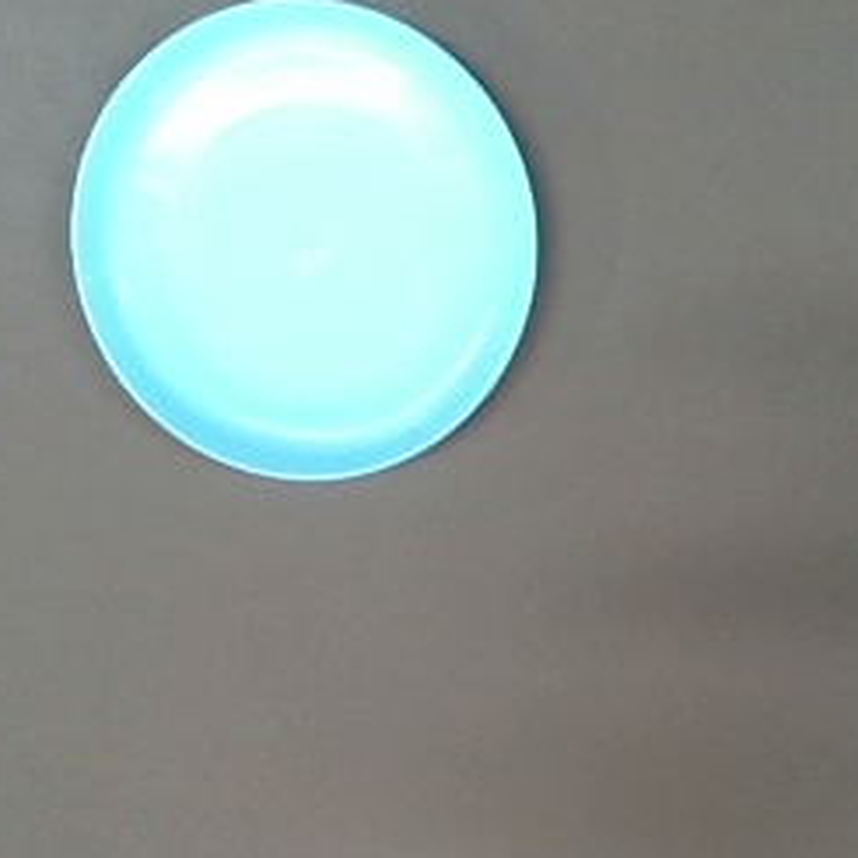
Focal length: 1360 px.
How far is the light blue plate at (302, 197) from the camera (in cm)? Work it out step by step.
Physical size: about 18.4 cm
Edge pixels: (75, 238), (537, 238)
Apparent size = 537 - 75 = 462 px
Distance = focal length * physical size / apparent size = 1360 * 18.4 / 462 = 54.2 cm
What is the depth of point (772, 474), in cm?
56.7
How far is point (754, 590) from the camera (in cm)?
58.3
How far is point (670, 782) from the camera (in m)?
0.612
